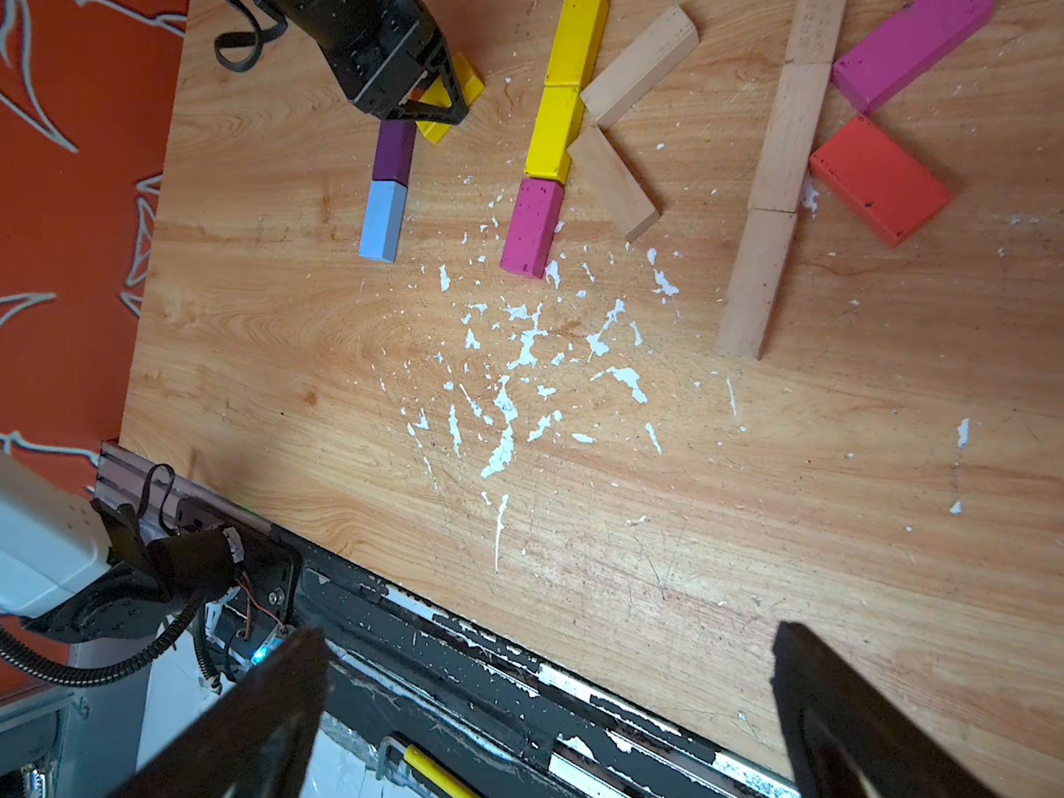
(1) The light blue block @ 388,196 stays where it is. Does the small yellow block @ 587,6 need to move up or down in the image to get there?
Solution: down
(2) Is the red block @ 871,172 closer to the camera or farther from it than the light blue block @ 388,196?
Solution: closer
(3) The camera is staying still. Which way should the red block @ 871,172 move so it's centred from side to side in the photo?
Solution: left
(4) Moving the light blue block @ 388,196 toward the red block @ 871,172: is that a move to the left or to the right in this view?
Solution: right
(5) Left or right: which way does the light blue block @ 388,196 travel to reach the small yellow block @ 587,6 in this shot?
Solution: right
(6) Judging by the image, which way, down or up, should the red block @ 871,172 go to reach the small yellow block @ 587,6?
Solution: up
